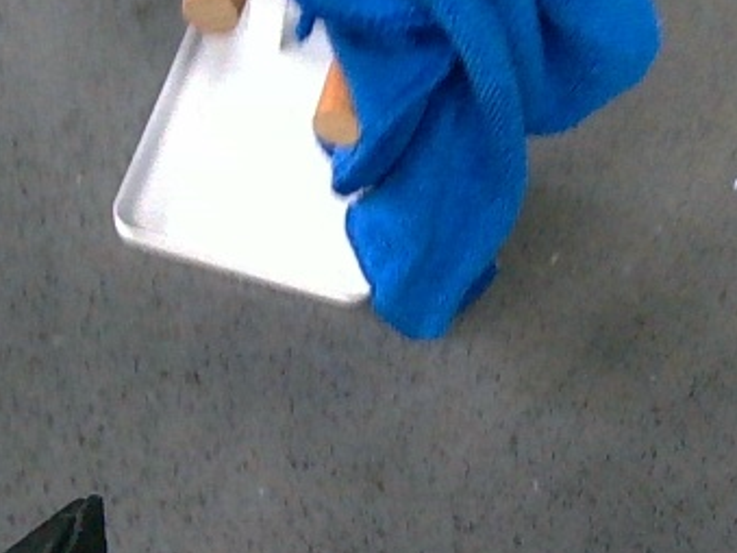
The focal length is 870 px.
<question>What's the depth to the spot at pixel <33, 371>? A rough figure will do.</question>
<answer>The spot at pixel <33, 371> sits about 31 centimeters away.</answer>
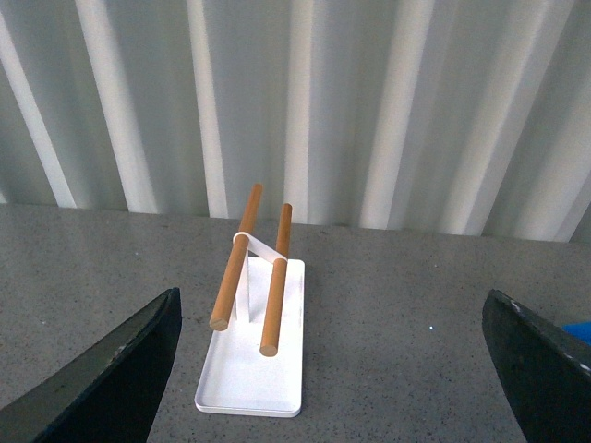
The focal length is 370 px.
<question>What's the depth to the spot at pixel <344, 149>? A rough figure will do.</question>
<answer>The spot at pixel <344, 149> sits about 62 centimeters away.</answer>
